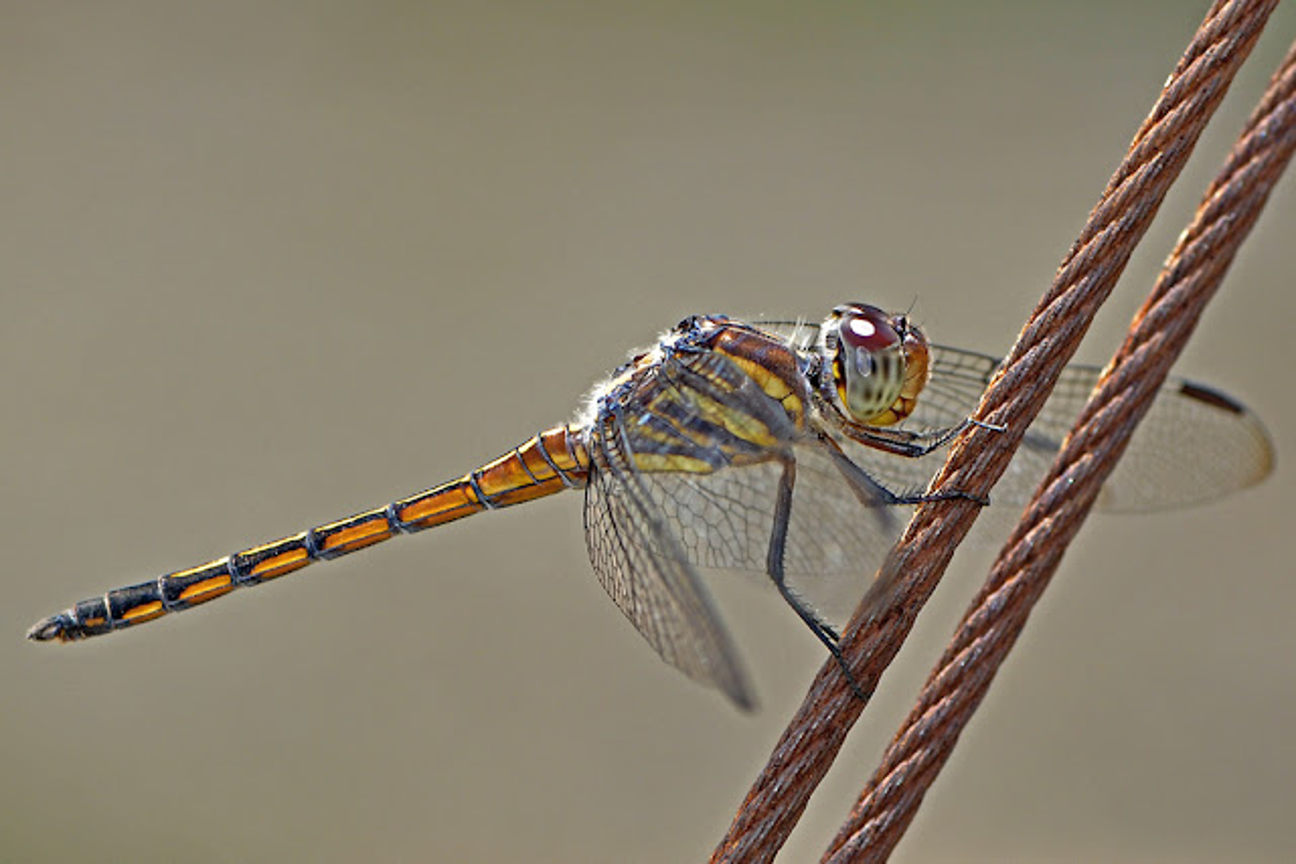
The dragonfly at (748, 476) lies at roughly 7cm from the camera.
